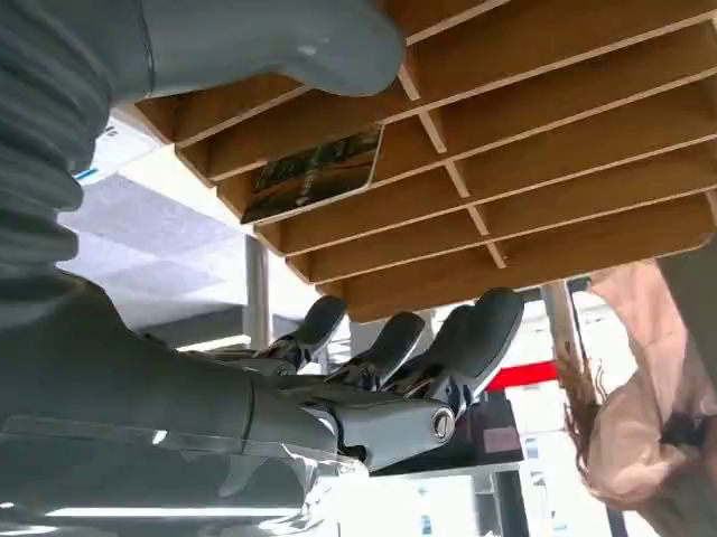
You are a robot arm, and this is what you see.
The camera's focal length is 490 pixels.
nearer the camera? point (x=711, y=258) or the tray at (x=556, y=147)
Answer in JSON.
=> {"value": "tray at (x=556, y=147)"}
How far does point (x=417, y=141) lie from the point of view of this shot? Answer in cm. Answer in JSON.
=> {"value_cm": 20.5}
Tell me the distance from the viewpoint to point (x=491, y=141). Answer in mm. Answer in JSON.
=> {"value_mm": 184}
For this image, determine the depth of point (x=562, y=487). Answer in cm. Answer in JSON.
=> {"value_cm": 307.8}
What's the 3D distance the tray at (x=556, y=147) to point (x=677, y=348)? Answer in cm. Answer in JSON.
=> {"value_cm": 64.2}
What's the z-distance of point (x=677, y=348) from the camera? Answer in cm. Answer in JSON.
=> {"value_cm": 67.5}
